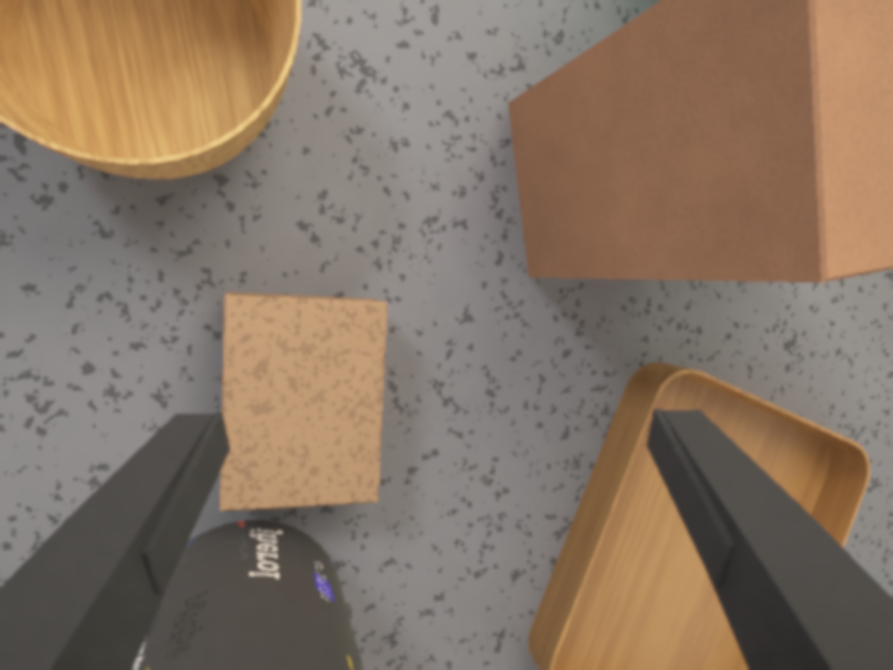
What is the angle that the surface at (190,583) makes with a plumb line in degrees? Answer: 0°.
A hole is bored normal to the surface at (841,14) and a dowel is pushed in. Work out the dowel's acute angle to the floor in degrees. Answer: 90°.
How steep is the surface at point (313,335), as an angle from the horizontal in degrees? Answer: 0°.
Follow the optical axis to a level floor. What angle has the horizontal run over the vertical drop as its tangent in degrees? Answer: 18°.
